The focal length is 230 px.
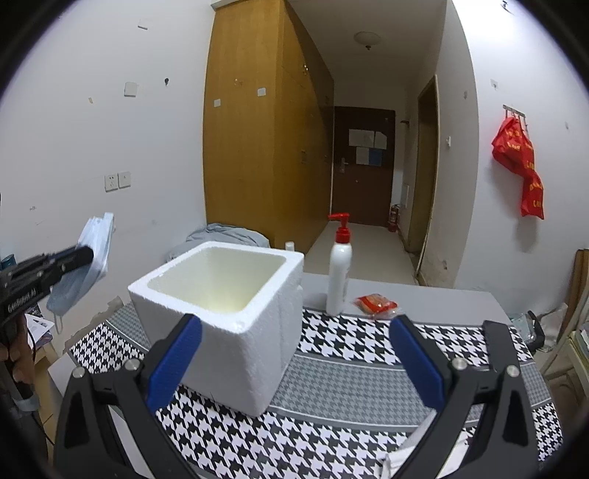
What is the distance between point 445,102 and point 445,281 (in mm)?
1453

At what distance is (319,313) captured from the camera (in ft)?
1.473

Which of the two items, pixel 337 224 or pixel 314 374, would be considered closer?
pixel 314 374

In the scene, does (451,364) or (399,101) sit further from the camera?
(399,101)

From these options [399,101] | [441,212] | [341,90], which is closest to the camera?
[441,212]

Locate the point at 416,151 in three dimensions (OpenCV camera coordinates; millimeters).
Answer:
(1537, -1254, 2366)

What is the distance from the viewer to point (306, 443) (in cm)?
19.8

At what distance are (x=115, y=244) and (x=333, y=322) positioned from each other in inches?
45.91

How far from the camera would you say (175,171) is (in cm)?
127.8

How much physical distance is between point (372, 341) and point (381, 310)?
0.076 metres

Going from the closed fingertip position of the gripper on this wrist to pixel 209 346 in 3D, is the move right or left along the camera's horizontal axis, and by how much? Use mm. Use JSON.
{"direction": "left", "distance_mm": 81}

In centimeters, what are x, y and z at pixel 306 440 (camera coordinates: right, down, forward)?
(1.4, 22.9, 20.2)

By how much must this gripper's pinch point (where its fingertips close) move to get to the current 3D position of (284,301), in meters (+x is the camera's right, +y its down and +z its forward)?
(-0.013, 0.022, 0.127)

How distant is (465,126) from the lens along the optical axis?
0.982 meters

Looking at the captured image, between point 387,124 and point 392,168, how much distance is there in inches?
30.64

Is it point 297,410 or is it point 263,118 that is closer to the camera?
point 297,410

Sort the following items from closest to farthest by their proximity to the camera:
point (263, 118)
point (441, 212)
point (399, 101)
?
point (263, 118), point (441, 212), point (399, 101)

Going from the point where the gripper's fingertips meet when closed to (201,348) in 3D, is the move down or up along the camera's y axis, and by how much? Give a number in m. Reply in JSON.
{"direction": "down", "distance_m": 0.059}

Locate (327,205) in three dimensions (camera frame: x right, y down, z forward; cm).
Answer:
(52.0, -74.4, 359.2)

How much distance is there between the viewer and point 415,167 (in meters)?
2.439

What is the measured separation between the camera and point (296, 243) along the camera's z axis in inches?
84.67

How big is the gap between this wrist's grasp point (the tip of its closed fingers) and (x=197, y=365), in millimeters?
168

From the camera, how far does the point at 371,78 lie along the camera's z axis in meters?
2.761

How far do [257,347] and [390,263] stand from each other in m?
2.477

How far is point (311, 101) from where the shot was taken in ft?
6.624

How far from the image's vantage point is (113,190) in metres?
0.860

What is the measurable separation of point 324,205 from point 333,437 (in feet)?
10.887
